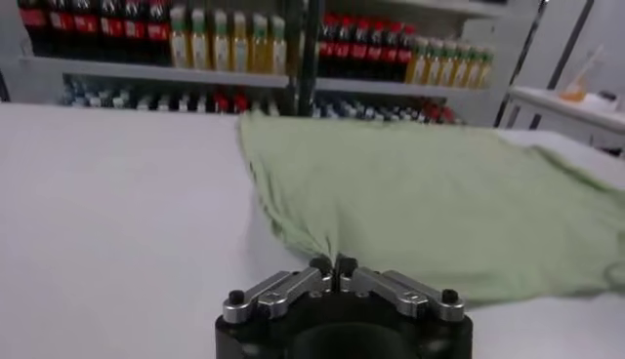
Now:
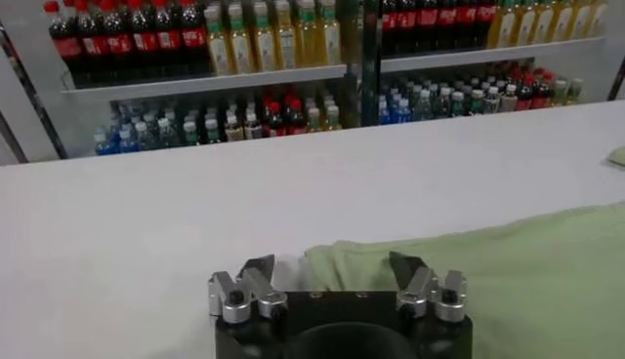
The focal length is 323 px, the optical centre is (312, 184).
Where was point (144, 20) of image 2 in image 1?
[112, 8]
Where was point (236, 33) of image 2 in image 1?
[196, 35]
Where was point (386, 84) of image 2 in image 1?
[323, 100]
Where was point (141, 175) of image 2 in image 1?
[110, 122]
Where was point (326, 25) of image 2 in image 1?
[275, 42]
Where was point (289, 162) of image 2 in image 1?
[218, 128]
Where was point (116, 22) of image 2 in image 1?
[86, 5]
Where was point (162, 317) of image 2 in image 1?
[125, 187]
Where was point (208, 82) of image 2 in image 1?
[165, 72]
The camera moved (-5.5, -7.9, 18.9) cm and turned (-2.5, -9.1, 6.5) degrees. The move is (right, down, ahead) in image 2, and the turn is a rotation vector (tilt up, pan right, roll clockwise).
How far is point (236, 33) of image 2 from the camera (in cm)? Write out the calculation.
Match in image 1: (196, 35)
Lens distortion: small
Without the rotation = (196, 35) rotated by (2.5, 9.1, -6.5) degrees = (233, 36)
Shift in x = 233 - 236 = -3 px, too small to triangulate
Depth ≈ 99.5 cm
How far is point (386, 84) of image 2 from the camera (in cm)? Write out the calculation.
Match in image 1: (323, 100)
Lens distortion: small
Without the rotation = (323, 100) rotated by (2.5, 9.1, -6.5) degrees = (365, 80)
Shift in x = 365 - 386 = -21 px
Pixels from centre = 365 - 312 = 53 px
Depth = (focal length * move right - pixels from centre * move ahead) / shift = (323 * (-5.5) - 53 * 18.9) / (-21) = (-1776.5 - 1001.7) / (-21) = -2778.2 / (-21) = 132.3 cm
